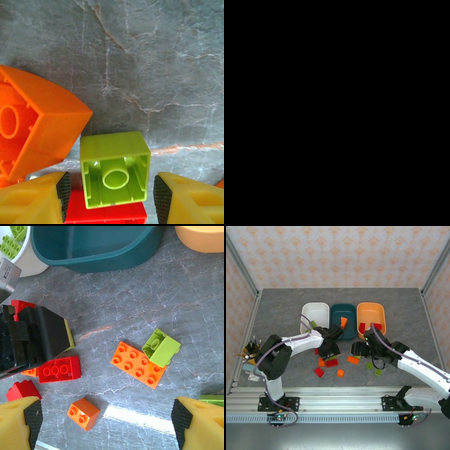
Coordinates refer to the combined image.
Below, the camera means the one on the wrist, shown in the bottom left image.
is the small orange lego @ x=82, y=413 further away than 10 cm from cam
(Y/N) Y
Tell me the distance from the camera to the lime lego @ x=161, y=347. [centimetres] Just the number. 18.8
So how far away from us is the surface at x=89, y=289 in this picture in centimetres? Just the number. 26.4
